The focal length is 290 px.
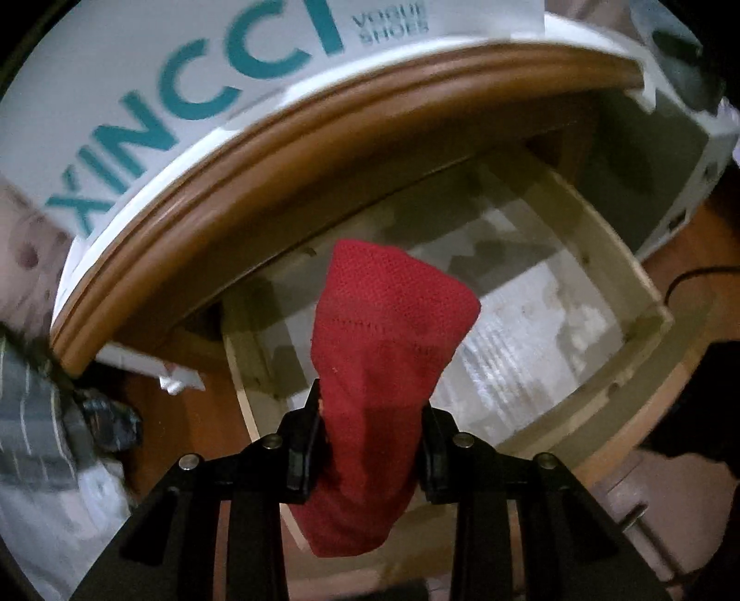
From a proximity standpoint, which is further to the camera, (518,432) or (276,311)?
(276,311)

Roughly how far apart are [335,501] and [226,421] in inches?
24.22

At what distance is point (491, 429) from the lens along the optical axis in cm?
22.2

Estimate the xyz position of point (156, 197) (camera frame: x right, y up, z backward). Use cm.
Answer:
(-8.2, 4.5, -8.0)

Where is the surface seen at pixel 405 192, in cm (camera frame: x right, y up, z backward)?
(4.4, 14.8, -32.5)

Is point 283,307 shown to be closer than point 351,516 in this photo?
No

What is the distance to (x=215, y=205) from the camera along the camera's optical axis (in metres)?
0.086

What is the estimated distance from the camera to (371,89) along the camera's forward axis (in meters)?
0.077

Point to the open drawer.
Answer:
(648, 295)

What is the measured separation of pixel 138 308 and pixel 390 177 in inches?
5.69

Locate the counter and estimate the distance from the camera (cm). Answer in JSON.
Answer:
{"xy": [323, 138], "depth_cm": 8.3}

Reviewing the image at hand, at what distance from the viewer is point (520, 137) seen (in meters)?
0.147

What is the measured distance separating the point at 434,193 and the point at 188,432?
0.766 meters

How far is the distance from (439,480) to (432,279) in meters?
0.061

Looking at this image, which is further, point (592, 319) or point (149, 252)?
point (592, 319)

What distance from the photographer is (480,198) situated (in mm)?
300

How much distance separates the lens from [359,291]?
0.297ft

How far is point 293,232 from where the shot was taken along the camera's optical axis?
14.7 cm

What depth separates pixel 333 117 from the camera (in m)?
0.080
